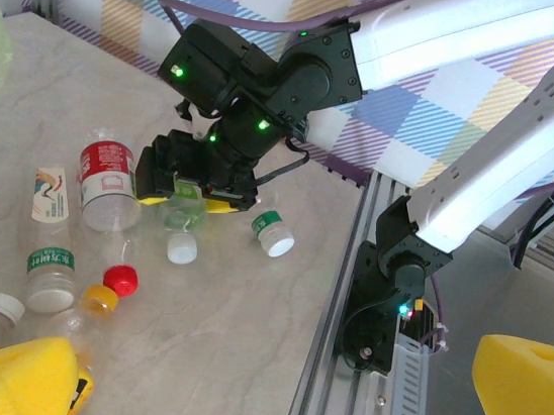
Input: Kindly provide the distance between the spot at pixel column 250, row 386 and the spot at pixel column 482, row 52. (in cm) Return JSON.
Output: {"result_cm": 36.0}
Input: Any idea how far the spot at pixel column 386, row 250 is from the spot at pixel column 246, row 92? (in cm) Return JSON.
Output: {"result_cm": 22.7}
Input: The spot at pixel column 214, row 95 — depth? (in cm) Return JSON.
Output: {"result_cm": 34.3}
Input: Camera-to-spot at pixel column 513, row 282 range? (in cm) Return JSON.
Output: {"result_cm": 67.2}
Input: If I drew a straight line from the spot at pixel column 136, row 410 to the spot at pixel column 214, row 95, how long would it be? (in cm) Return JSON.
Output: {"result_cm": 28.3}
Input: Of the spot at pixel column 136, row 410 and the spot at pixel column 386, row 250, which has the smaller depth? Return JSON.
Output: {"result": "spot at pixel column 136, row 410"}
